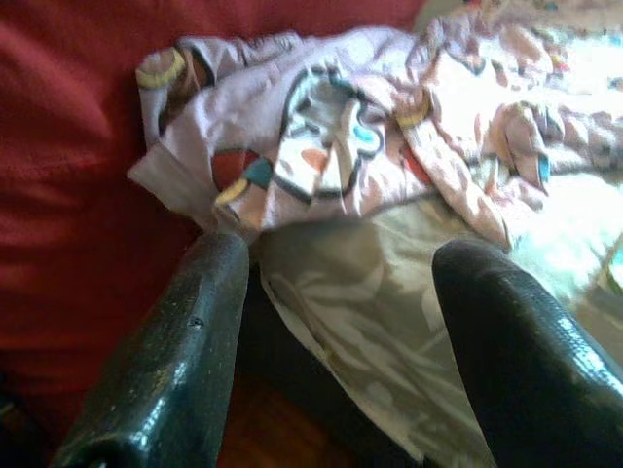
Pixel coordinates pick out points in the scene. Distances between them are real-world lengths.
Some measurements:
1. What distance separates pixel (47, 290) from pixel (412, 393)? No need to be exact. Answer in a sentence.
The 3D distance between pixel (47, 290) and pixel (412, 393) comes to 45cm.
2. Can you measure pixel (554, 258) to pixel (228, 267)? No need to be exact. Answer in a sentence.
Taking depth into account, pixel (554, 258) and pixel (228, 267) are 39cm apart.
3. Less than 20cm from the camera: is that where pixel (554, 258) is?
nope
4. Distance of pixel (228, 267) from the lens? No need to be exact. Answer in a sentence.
The camera is separated from pixel (228, 267) by 8cm.
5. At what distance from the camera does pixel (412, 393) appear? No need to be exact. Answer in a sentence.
Relative to the camera, pixel (412, 393) sits at a depth of 44cm.
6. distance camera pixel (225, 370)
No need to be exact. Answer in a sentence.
Pixel (225, 370) is at a depth of 8cm.
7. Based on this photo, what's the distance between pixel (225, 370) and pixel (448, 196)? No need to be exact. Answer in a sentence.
The distance from pixel (225, 370) to pixel (448, 196) is 38cm.
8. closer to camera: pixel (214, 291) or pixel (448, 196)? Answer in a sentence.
Of pixel (214, 291) and pixel (448, 196), the camera is closer to pixel (214, 291).
